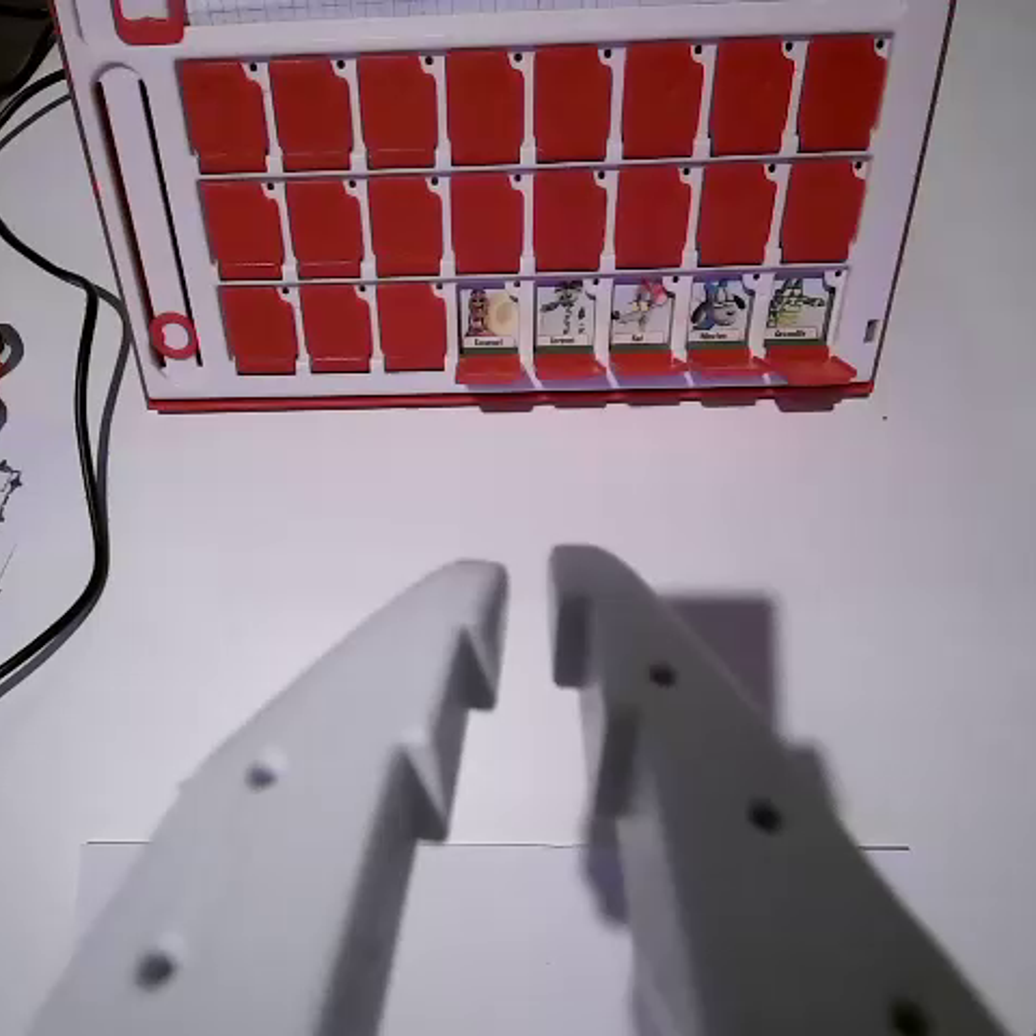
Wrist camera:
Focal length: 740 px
How wide is the red board located at (223, 102) where the fingers would close on it?
Answer:
2.7cm
Along the viewing direction, how far away is the red board located at (223, 102)?
Answer:
26.9cm
